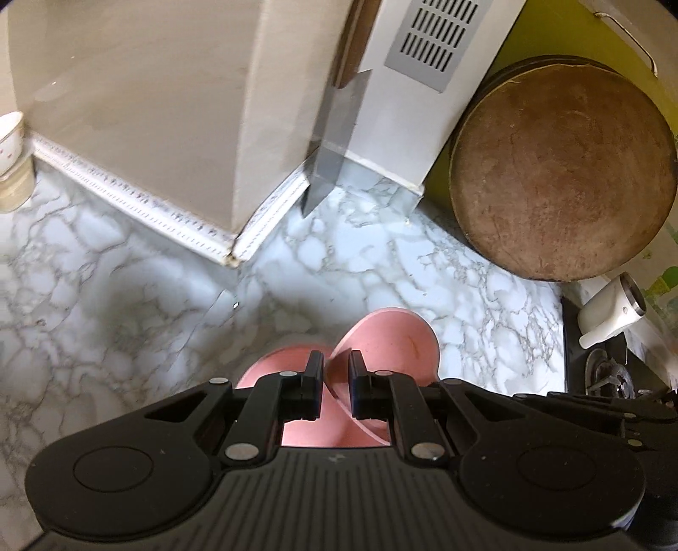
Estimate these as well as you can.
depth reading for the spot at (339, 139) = 370 mm
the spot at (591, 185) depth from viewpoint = 312 mm
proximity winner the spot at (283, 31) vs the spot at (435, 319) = the spot at (283, 31)
